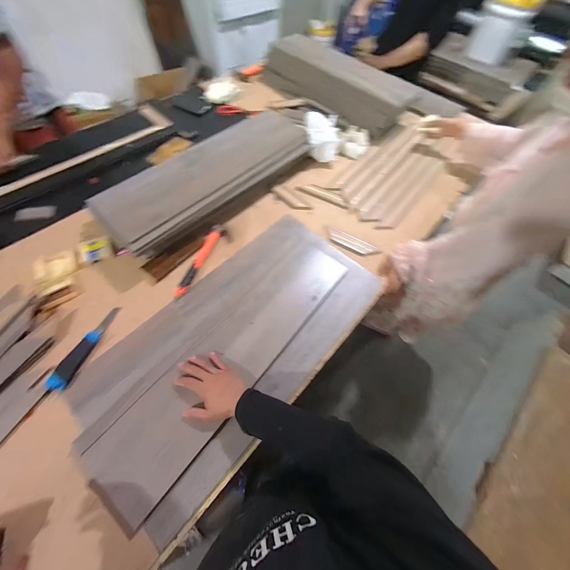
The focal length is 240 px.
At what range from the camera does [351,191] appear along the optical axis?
841 mm

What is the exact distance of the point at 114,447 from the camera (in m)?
0.438

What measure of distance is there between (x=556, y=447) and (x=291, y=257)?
138.6 cm

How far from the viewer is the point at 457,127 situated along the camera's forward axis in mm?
874

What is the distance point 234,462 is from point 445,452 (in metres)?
1.300

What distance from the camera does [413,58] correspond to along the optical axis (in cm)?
114.5

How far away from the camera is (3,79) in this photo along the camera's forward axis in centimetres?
74.3

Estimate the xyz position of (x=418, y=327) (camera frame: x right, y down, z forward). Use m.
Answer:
(0.616, 0.198, 1.102)

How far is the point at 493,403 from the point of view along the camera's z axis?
4.637 feet

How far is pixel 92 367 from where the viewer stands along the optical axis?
521 millimetres

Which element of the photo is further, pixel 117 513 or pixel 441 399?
pixel 441 399

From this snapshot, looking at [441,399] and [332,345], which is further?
[441,399]

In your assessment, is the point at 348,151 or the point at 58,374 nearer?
the point at 58,374

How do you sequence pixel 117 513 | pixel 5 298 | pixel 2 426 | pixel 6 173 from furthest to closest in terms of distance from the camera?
1. pixel 6 173
2. pixel 5 298
3. pixel 2 426
4. pixel 117 513

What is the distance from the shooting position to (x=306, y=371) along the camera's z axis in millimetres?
547

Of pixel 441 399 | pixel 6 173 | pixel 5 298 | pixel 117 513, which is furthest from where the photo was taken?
pixel 441 399

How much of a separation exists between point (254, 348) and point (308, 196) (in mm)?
549

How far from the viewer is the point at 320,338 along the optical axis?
0.582 m

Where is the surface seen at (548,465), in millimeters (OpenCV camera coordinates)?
(995, 680, 904)

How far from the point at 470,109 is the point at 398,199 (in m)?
1.556

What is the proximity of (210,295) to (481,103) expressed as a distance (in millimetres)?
2334

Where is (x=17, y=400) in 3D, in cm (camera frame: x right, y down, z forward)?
(-53.1, 22.9, 47.4)

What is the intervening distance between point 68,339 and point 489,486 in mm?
1433
